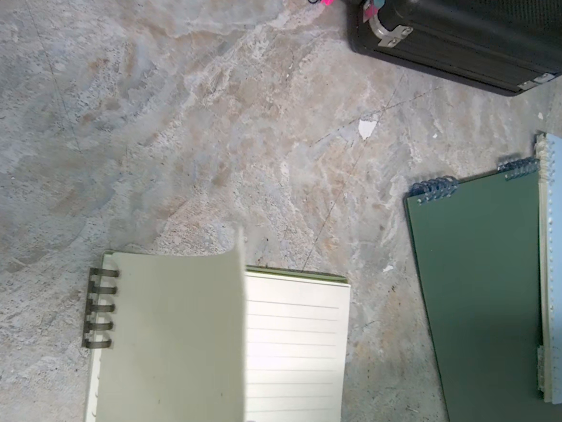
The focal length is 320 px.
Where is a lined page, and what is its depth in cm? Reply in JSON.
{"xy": [297, 317], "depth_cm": 24.3}
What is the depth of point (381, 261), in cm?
27.5
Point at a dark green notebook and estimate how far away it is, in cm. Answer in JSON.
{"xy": [473, 229], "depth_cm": 30.9}
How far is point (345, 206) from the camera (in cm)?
26.4
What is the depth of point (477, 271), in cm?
31.0
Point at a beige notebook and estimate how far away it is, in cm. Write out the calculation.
Location: (271, 371)
Opposite edges: (88, 387), (340, 403)
Apparent span = √((340 − 88)² + (403 − 387)²) = 253 px
Physical span ≈ 18.3 cm
Distance from the camera = focal length × physical span / apparent span = 320 × 18.3 / 253 = 23.1 cm
